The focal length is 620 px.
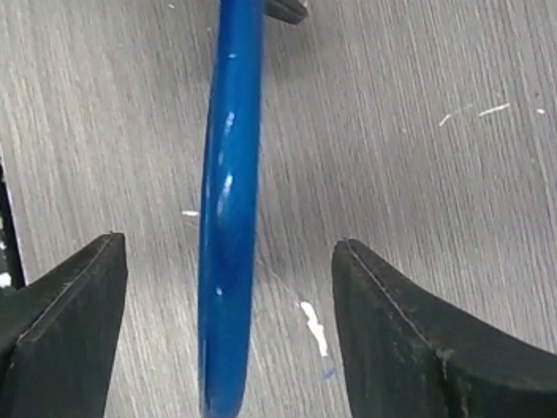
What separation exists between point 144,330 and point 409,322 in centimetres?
26.5

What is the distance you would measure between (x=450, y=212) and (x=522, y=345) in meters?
0.26

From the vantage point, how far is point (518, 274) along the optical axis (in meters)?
0.34

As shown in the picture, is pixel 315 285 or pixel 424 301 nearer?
pixel 424 301

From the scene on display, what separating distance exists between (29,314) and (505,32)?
30.7 cm

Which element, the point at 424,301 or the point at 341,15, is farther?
the point at 341,15

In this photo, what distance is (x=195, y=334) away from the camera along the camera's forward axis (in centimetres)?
34.0

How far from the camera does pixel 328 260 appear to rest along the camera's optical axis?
13.36 inches

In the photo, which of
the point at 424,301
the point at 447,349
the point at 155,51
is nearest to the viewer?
the point at 447,349

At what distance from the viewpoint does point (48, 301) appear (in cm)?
10.0

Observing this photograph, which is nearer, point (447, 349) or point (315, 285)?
point (447, 349)

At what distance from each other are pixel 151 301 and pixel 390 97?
6.67 inches

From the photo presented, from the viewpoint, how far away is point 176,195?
13.13 inches

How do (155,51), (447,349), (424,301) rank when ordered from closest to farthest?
(447,349) < (424,301) < (155,51)

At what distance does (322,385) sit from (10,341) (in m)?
0.28

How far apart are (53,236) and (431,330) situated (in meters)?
0.28

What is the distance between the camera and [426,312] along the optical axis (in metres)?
0.10

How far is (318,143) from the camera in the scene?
0.33m

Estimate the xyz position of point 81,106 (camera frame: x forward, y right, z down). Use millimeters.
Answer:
(328, -107, -55)

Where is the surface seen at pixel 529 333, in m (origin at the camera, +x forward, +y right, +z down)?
(0.347, 0.135, 0.066)

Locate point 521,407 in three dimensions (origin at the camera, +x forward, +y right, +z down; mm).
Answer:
(55, 21, 17)

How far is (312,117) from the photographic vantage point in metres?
0.33

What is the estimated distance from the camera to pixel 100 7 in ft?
1.06
